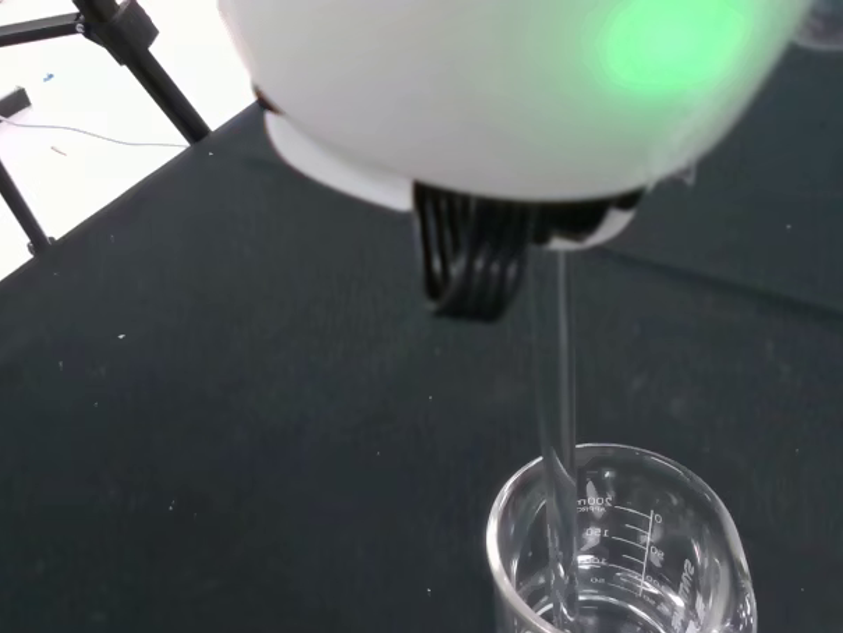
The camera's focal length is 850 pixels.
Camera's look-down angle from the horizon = 42 deg
